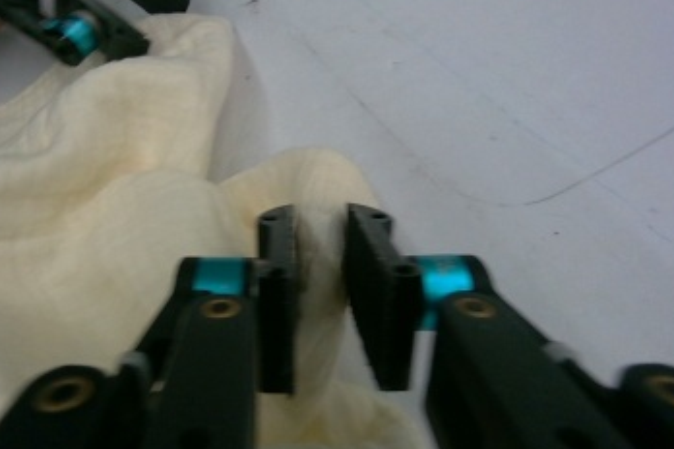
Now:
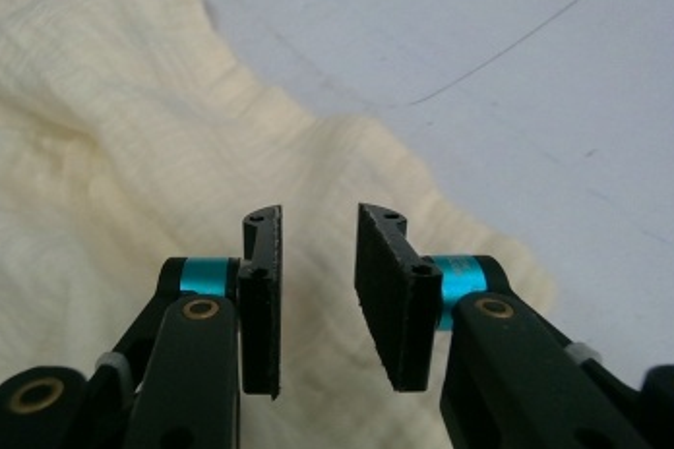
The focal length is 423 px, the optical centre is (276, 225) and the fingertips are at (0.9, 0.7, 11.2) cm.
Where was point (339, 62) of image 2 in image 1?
[436, 141]
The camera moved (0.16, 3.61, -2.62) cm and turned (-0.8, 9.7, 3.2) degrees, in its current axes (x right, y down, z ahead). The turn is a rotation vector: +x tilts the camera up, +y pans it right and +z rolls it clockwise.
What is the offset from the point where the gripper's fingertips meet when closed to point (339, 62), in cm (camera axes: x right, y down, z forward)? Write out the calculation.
Same point in image 1: (436, 141)
Lens distortion: small
With the camera's turn undone = (436, 141) rotated by (0.8, -9.7, -3.2) degrees = (354, 132)
Disparity in y = 132 − 62 = 70 px
Pixels from centre = 132 − 225 = -93 px
Depth = (focal length × move down − pixels from centre × move ahead) / disparity = (423 × 3.61 − (-93) × (-2.62)) / 70 = (1527.03 − 243.66) / 70 = 1283.37 / 70 = 18.3 cm
Right of the camera = (x − centre x) × depth / focal length = (339 − 276) × 18.3 / 423 = 2.7 cm
Down from the camera = (y − centre y) × depth / focal length = (62 − 225) × 18.3 / 423 = -7.1 cm
From the fingertips = (right, down, depth) − fingertips = (2.7, -7.1, 18.3) − (0.9, 0.7, 11.2) = (1.8, -7.8, 7.1) cm
Between the fingers? no
